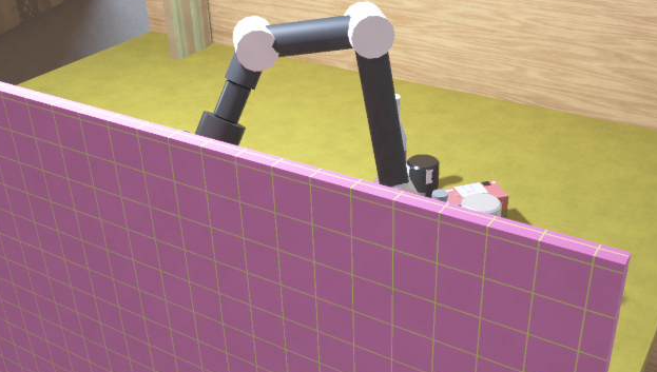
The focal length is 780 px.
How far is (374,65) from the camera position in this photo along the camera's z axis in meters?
1.211

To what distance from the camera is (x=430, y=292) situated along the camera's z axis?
0.749 meters

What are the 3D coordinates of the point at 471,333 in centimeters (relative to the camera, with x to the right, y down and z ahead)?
(13.8, 14.2, 74.3)

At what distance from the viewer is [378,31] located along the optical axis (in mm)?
1173

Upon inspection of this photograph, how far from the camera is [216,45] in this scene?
258.0cm

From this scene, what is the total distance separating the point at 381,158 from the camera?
1302 millimetres

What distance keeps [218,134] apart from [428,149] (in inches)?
29.88

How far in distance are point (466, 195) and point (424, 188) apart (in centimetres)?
8.6

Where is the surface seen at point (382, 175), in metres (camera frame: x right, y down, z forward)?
(0.092, -0.018, 1.322)

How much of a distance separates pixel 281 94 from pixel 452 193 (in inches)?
32.12

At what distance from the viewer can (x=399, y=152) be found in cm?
129.8

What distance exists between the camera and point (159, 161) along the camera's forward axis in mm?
884

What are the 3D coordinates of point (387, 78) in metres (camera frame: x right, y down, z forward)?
(0.094, -0.171, 1.230)

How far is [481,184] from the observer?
156.0cm

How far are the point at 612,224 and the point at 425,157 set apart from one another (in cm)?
40.1

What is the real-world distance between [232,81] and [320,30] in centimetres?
16.6

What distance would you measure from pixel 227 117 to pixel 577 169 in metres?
0.896

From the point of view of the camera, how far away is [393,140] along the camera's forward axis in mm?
1282
